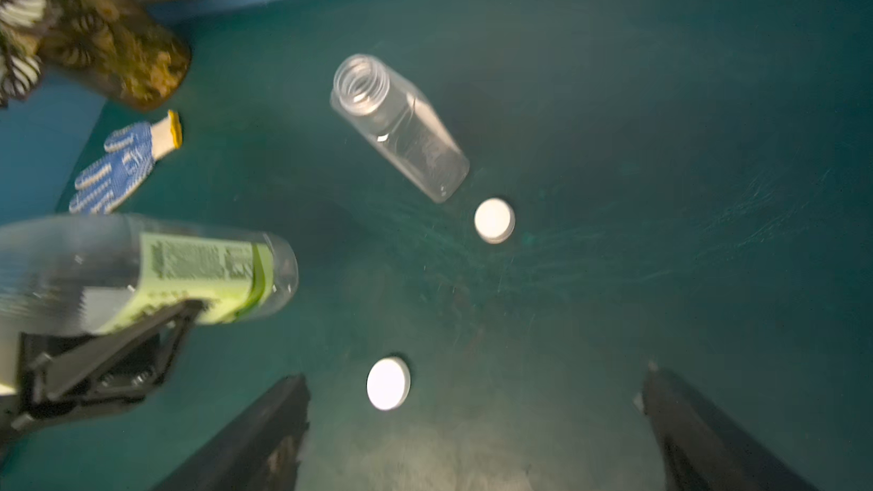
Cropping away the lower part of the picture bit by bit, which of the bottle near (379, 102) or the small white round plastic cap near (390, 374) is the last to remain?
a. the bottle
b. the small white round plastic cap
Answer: a.
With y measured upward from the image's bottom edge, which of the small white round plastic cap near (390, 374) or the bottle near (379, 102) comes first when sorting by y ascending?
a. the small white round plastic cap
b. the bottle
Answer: a.
